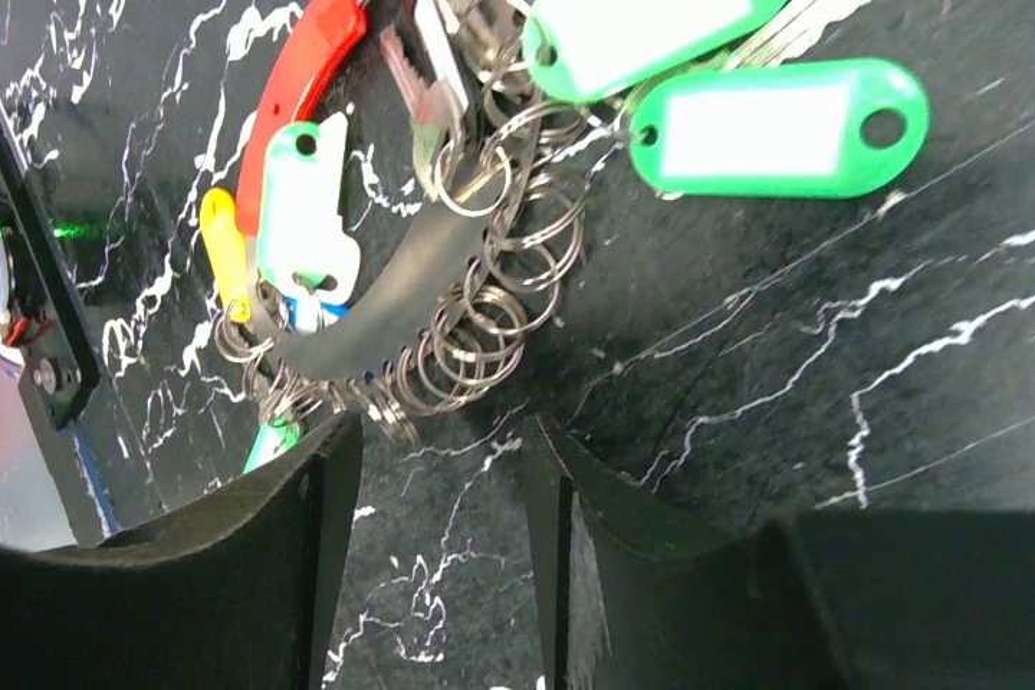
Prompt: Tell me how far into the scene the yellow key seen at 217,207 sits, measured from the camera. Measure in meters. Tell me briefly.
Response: Roughly 0.22m.

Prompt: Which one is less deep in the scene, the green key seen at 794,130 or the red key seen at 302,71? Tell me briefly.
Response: That's the green key.

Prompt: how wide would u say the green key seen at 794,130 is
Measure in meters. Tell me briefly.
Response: Around 0.02m across.

